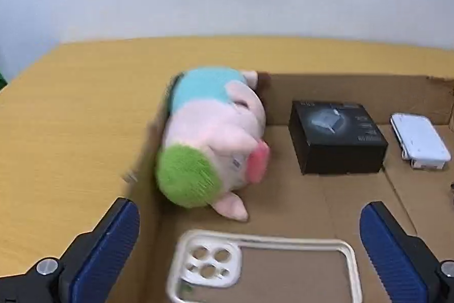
(1) For my lab report, what is the width of the pink pig plush?
Solution: 10.0 centimeters
(2) Between the white power bank and the pink pig plush, which is further from where the shot was taken?
Solution: the white power bank
(3) I want to know how far the black carton is from the camera.
Solution: 34.0 centimeters
(4) What is the depth value of the round yellow table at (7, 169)?
Solution: 32.6 centimeters
